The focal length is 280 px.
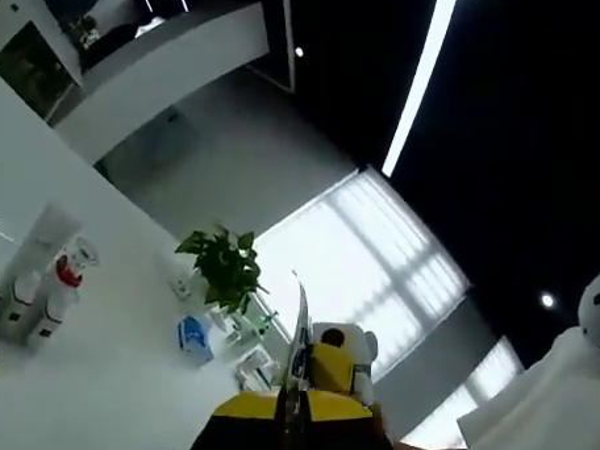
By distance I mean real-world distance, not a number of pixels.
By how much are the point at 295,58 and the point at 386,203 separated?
6.108 ft

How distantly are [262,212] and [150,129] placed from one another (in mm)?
1953

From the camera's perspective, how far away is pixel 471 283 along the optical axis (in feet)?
8.396

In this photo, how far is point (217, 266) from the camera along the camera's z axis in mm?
1010

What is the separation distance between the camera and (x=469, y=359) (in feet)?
7.385

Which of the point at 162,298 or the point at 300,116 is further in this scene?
the point at 300,116

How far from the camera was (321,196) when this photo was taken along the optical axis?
9.179 feet

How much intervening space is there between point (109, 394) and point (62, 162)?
2.354 ft

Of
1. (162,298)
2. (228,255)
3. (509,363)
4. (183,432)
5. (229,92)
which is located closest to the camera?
(183,432)

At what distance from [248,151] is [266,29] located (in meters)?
1.466

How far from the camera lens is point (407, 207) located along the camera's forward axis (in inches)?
110.93

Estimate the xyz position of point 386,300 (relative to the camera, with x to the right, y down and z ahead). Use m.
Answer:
(0.814, 0.691, 2.451)

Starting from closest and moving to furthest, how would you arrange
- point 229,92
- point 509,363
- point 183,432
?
point 183,432 → point 509,363 → point 229,92

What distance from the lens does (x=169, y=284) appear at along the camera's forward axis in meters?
0.960

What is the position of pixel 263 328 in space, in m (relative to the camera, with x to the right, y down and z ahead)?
(-0.173, 0.492, 1.260)

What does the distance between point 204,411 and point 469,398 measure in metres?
2.881

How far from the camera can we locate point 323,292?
2466mm

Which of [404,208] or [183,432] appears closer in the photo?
[183,432]

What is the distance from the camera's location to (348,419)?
2.87 inches

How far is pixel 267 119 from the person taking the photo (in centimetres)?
316.0

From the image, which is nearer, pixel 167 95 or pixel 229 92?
pixel 167 95

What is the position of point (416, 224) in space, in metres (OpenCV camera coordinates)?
(1.221, -0.032, 2.750)

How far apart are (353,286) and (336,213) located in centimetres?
73.6
